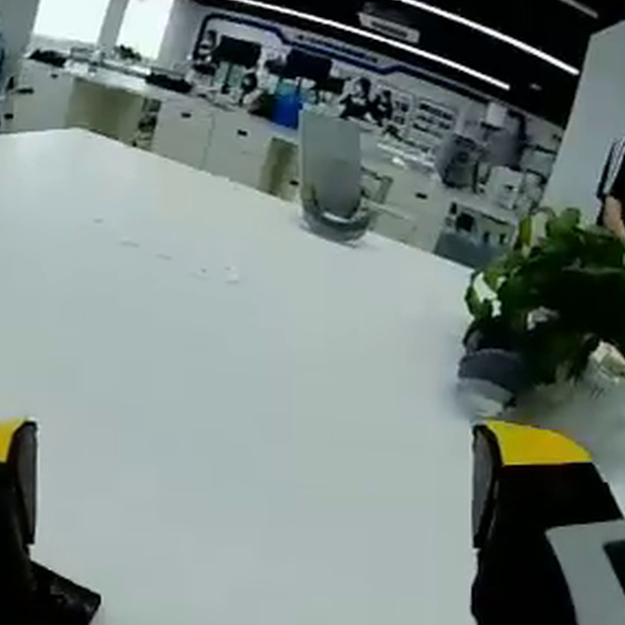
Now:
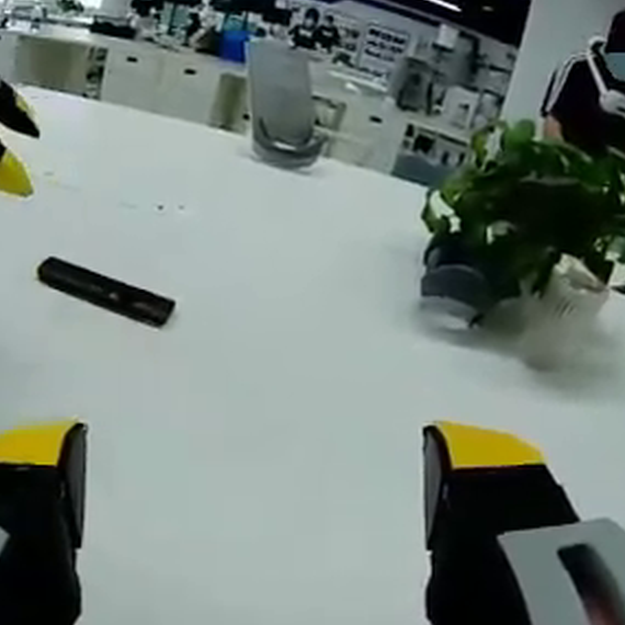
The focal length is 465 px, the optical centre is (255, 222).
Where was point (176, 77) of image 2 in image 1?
[228, 137]
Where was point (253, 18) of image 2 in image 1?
[306, 84]
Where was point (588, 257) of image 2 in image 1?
[624, 345]
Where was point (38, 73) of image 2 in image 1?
[91, 117]
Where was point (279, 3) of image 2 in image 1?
[333, 71]
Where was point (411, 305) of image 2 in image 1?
[448, 386]
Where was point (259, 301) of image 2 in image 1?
[302, 371]
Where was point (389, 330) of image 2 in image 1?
[425, 408]
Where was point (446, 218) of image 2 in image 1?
[488, 301]
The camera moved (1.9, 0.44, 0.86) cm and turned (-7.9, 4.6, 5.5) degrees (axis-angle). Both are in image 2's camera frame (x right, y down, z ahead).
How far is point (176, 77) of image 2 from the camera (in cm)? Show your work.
Same point in image 1: (228, 137)
Lens distortion: small
Without the rotation = (228, 137) rotated by (7.9, -4.6, -5.5) degrees = (177, 73)
Disparity in y = 73 − 77 = -4 px, too small to triangulate
Estimated depth ≈ 269.8 cm
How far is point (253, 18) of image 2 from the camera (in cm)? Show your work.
Same point in image 1: (306, 84)
Lens distortion: too large to triangulate
Estimated depth ≈ 483.7 cm
